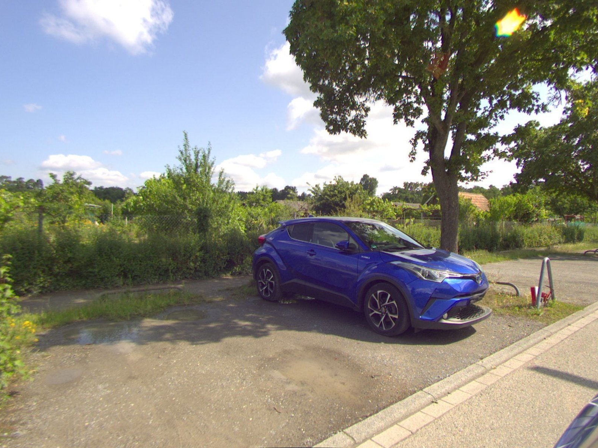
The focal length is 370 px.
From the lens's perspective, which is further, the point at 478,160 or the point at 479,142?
the point at 479,142

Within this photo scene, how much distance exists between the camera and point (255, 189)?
38.5m

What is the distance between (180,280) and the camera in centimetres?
861

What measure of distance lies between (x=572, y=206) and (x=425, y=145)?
38.4 m

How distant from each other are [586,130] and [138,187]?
18.9 m

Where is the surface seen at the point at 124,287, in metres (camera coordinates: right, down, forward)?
(-3.59, 1.26, 7.67)

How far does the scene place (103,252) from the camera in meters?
7.67

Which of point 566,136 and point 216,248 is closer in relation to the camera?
point 216,248

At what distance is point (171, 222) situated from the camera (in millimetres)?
13698

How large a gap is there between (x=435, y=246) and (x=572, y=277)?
21.7 ft

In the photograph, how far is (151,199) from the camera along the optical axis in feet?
46.5

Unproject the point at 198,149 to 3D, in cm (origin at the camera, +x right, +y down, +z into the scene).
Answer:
(-356, -256, 1316)

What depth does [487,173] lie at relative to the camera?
7.68 metres

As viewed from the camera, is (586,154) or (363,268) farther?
(586,154)

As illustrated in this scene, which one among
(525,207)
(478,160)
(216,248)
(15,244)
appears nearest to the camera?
(478,160)

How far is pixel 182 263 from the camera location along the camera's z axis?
8756 mm

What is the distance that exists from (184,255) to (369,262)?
17.5 feet

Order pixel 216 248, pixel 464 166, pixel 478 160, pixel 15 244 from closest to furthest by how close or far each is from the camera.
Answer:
1. pixel 478 160
2. pixel 15 244
3. pixel 464 166
4. pixel 216 248

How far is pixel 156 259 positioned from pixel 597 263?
15107mm

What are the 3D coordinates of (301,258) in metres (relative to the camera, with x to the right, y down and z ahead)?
(0.04, 0.54, 6.12)

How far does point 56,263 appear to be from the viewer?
7.25 metres

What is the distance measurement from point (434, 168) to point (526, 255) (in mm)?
10544

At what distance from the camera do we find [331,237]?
655 cm
